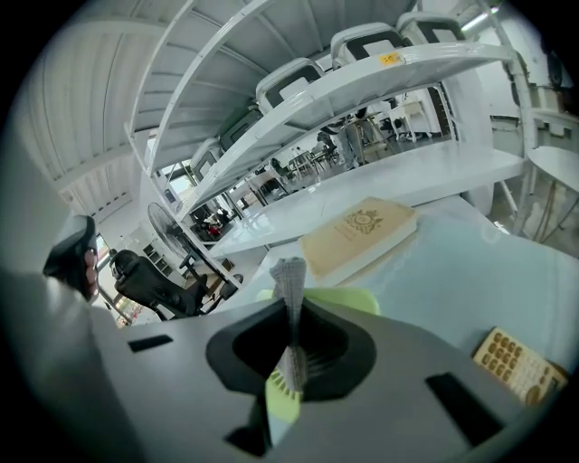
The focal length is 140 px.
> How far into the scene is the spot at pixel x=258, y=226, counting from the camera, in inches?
32.6 in
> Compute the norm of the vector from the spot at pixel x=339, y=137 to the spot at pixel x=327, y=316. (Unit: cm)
250.5 cm
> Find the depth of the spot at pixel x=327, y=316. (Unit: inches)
2.8 in
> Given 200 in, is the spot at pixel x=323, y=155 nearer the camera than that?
yes
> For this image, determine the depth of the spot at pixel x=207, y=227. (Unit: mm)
3671 mm
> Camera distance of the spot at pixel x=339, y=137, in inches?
75.1 in
